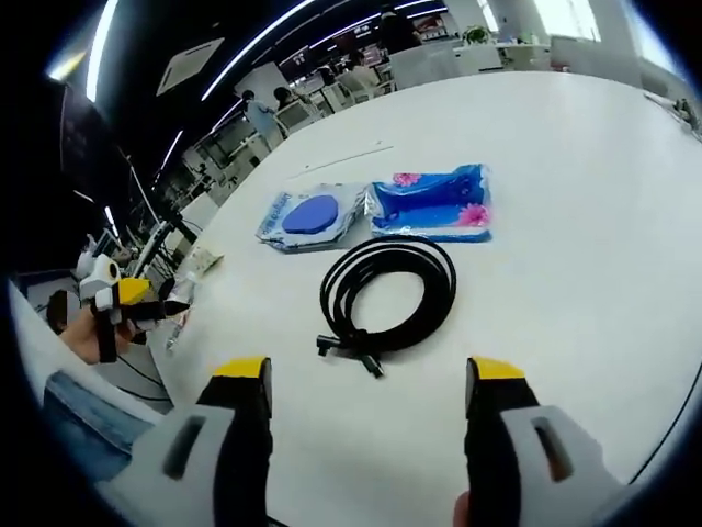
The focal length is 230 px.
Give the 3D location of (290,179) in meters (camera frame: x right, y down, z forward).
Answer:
(-0.184, -0.194, 0.539)

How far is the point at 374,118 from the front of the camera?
0.590 m

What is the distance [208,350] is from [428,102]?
0.740 meters

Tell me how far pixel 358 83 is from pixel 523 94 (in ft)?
7.971

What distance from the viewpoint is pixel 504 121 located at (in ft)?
0.998

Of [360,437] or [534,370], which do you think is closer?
[534,370]

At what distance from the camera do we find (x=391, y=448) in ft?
0.379

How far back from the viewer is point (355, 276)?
21.6 centimetres

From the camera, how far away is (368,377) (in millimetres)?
160

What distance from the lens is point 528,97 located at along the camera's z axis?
1.109 ft

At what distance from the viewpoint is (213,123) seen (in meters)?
3.772

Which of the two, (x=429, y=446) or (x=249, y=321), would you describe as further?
(x=249, y=321)

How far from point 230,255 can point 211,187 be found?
4.873 meters

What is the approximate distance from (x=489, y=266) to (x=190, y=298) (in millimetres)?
523

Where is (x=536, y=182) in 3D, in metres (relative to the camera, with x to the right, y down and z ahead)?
(0.197, -0.083, 0.197)

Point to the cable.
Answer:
[385,291]

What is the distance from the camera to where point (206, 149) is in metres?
3.938

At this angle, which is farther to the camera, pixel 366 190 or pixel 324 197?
pixel 324 197
